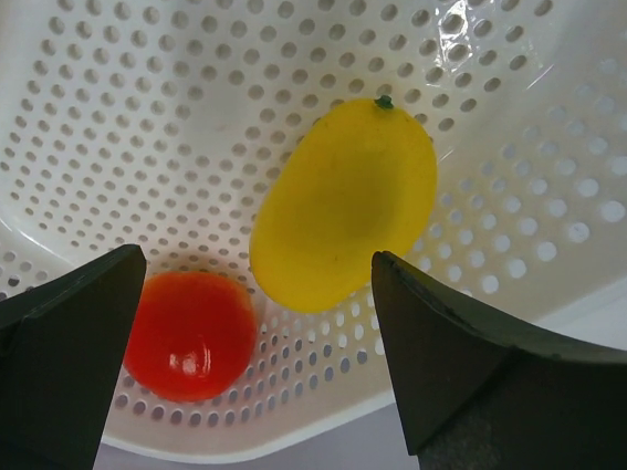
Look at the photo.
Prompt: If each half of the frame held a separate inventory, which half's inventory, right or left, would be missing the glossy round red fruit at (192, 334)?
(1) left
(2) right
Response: 2

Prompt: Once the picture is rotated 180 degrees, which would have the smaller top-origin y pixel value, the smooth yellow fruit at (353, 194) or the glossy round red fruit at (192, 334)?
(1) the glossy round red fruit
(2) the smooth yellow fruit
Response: 1

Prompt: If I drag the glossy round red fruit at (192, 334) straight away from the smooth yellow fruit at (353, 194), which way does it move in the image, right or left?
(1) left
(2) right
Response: 1

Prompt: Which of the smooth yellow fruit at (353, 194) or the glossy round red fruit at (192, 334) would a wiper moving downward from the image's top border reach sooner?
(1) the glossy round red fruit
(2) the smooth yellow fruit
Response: 2

